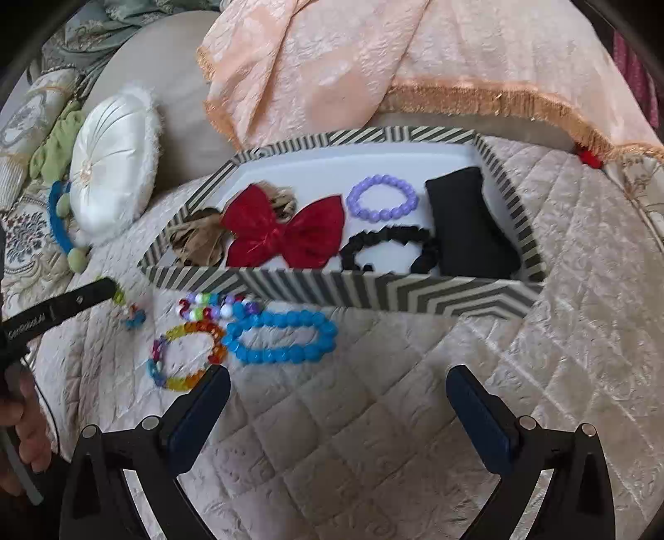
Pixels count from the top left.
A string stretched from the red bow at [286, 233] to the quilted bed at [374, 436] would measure 0.150 metres.
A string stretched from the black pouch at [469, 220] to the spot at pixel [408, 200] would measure 0.073 metres.
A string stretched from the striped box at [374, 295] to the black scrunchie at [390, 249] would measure 0.056 metres.
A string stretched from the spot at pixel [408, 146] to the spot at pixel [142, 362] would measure 0.361 metres.
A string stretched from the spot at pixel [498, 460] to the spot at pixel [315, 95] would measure 0.431 metres.
